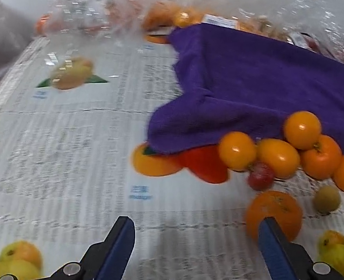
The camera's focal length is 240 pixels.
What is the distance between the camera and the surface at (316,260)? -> 14.6 cm.
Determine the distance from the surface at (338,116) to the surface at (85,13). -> About 39.1 cm, straight-line.
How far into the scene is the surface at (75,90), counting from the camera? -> 25.6 cm, roughly.
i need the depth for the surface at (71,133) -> I'd estimate 21.2 cm.
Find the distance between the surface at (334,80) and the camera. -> About 34.8 cm from the camera.
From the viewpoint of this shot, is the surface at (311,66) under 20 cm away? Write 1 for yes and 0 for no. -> 0
